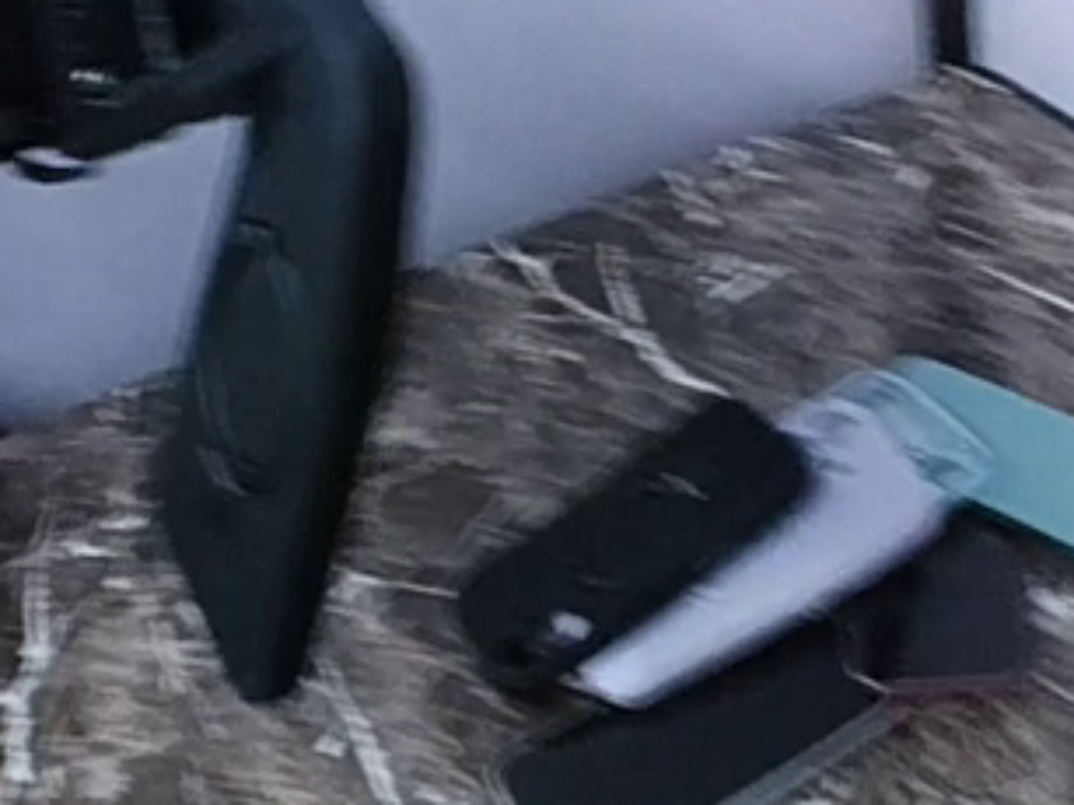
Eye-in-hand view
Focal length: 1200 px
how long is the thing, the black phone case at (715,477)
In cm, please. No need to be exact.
Around 15 centimeters
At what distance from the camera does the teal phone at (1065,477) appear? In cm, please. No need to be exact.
Around 46 centimeters
